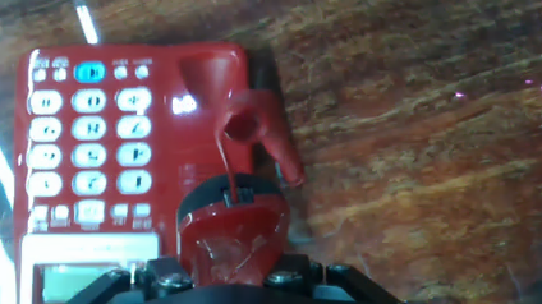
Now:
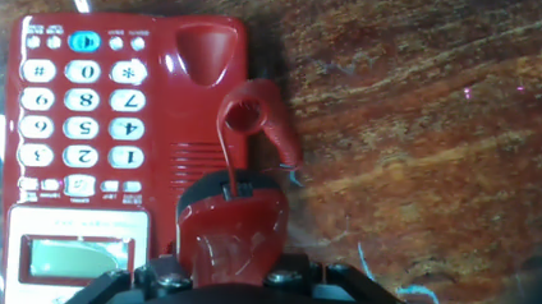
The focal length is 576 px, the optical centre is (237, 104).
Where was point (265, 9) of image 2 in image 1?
[274, 42]
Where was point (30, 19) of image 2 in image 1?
[37, 53]
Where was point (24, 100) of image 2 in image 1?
[32, 131]
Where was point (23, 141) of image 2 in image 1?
[32, 171]
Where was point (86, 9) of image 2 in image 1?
[94, 41]
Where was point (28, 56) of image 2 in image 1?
[35, 89]
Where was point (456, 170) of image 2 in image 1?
[463, 198]
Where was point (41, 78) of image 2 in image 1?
[48, 109]
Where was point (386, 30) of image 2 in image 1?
[394, 62]
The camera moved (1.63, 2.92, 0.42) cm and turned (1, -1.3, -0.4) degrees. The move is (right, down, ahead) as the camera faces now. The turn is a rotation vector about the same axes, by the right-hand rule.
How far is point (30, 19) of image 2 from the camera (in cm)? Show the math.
Same point in image 1: (37, 53)
Lens distortion: small
Without the rotation = (37, 53) rotated by (-1, 1.3, 0.4) degrees = (52, 62)
Shift in y = 62 - 19 = 43 px
Pixels from centre = 62 - 104 = -42 px
Depth = (focal length * move down - pixels from centre * move ahead) / shift = (576 * 2.92 - (-42) * 0.42) / 43 = (1681.92 - (-17.64)) / 43 = 1699.56 / 43 = 39.5 cm
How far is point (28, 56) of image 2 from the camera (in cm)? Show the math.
Same point in image 1: (35, 89)
Lens distortion: small
Without the rotation = (35, 89) rotated by (-1, 1.3, 0.4) degrees = (50, 98)
Shift in y = 98 - 56 = 42 px
Pixels from centre = 98 - 104 = -6 px
Depth = (focal length * move down - pixels from centre * move ahead) / shift = (576 * 2.92 - (-6) * 0.42) / 42 = (1681.92 - (-2.52)) / 42 = 1684.44 / 42 = 40.1 cm
